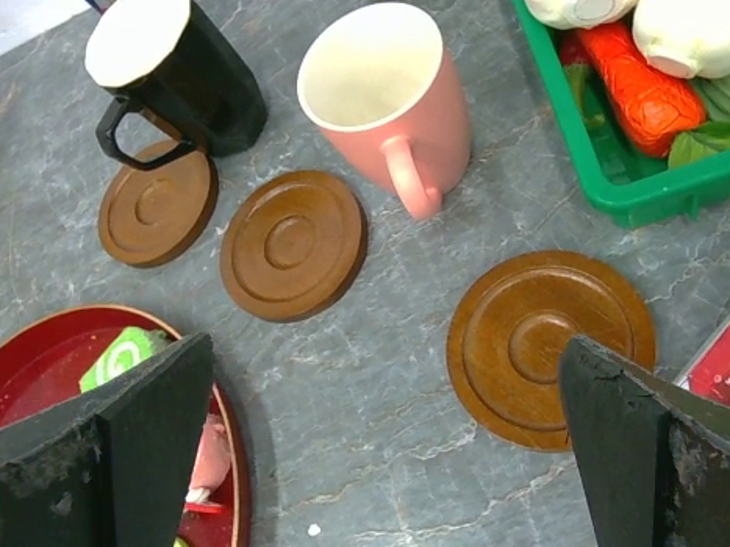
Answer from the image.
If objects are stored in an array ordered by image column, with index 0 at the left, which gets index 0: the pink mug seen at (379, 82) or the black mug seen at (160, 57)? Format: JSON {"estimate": "the black mug"}
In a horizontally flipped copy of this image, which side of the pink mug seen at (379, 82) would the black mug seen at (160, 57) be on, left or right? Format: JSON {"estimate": "right"}
